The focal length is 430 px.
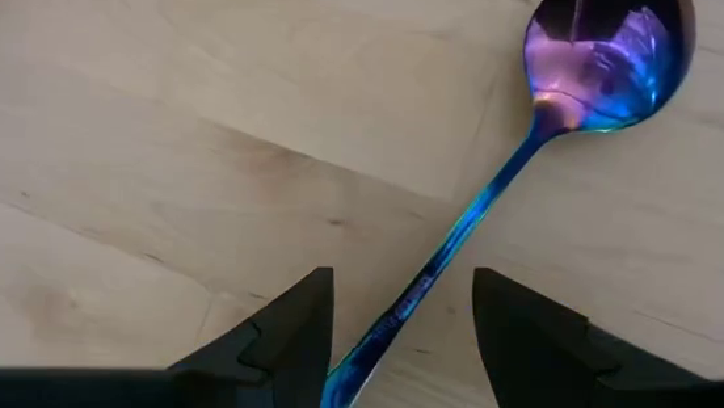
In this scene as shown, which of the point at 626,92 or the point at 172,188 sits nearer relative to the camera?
the point at 626,92

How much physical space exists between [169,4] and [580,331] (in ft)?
0.457

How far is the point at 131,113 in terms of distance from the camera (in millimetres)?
128

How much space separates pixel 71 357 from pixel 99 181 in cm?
5.3

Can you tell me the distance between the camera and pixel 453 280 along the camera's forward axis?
118 mm

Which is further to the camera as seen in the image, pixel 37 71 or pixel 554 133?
pixel 37 71

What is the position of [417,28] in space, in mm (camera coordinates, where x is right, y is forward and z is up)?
(16, 124, 51)

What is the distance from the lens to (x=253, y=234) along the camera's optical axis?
12.3cm

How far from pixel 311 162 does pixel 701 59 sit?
0.373 feet

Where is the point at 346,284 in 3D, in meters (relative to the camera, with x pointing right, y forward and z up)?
(-0.004, 0.120, -0.023)

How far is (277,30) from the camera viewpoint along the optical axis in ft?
0.415

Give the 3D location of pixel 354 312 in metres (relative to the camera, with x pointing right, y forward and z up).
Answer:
(-0.002, 0.120, -0.031)

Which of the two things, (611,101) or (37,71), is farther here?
(37,71)

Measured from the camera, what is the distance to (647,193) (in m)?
0.117

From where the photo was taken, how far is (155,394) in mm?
34

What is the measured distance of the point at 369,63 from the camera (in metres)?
0.124

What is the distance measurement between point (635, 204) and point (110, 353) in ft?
0.513

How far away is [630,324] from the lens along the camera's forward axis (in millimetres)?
115

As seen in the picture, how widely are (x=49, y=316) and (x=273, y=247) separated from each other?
7.1 centimetres

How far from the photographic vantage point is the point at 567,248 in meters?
0.117

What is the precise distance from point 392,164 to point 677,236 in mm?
81
